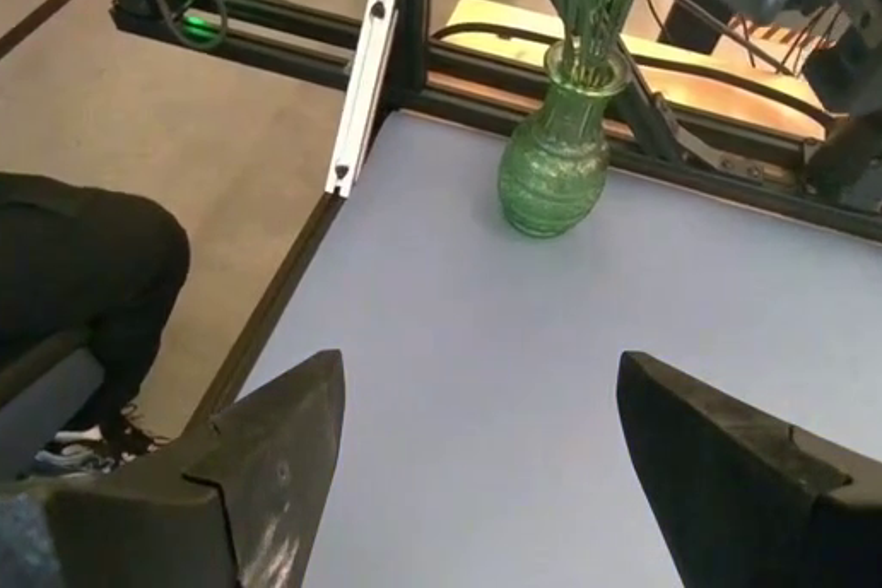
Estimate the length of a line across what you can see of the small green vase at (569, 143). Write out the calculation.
Real size: about 6.3 cm
Endpoints: (513, 132), (609, 152)
Size in the image = sqrt((609 - 513)^2 + (152 - 132)^2) = 98 px
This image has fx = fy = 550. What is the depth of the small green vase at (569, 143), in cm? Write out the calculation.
Depth = focal length * real size / size in the image = 550 * 6.3 / 98 = 35.4 cm
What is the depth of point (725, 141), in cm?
44.8
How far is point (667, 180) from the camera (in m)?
0.44
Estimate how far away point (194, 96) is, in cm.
170.3
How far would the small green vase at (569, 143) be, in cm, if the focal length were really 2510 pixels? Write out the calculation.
Depth = focal length * real size / size in the image = 2510 * 6.3 / 98 = 161.4 cm
